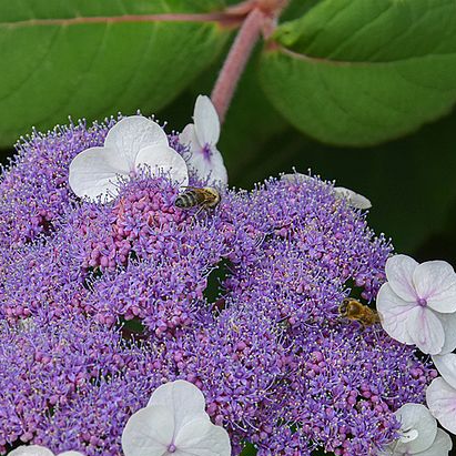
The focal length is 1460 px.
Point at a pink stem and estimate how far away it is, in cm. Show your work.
Pixel: (236, 61)
Edge pixels: (220, 121), (259, 9)
Apparent span = sqrt((259 - 220)**2 + (121 - 9)**2) = 119 px
Real span ~ 3.7 cm
Distance from the camera = focal length * real span / apparent span = 1460 * 3.7 / 119 = 45.4 cm
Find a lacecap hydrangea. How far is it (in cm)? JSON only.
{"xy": [170, 315], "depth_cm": 37.5}
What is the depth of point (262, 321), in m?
0.379
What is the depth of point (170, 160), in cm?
40.0
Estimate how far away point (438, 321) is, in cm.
39.0
